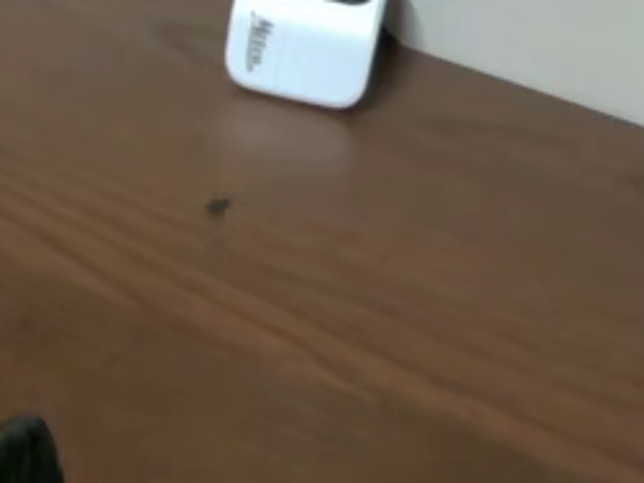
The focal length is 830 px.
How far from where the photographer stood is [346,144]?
487 mm

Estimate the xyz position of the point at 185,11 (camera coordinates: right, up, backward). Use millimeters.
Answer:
(-95, 164, -603)

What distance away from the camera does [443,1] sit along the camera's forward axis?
586mm

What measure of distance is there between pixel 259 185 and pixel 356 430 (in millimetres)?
164

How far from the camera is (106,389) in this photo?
1.054 ft

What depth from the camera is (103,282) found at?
1.201 feet

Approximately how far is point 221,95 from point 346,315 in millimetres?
199

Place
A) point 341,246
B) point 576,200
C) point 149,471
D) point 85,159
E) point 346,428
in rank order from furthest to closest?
point 576,200, point 85,159, point 341,246, point 346,428, point 149,471

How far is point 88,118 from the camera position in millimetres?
469

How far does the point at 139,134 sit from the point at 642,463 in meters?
0.302

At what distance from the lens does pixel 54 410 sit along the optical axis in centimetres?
31.1

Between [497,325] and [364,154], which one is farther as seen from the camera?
[364,154]

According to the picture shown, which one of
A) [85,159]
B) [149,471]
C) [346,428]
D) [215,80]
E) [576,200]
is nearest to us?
[149,471]

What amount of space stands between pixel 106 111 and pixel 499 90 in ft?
0.879

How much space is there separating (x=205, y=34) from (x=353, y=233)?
9.08 inches

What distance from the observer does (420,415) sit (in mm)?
328

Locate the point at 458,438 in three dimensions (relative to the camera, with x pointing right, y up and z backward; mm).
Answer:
(53, -76, -321)

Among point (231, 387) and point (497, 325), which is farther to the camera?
point (497, 325)

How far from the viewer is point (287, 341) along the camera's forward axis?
0.352 metres

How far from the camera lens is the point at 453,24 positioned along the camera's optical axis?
59.2 cm

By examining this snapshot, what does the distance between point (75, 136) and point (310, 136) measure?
12.4 cm

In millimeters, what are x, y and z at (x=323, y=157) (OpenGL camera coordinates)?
(2, 48, -473)

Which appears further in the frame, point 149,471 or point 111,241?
point 111,241
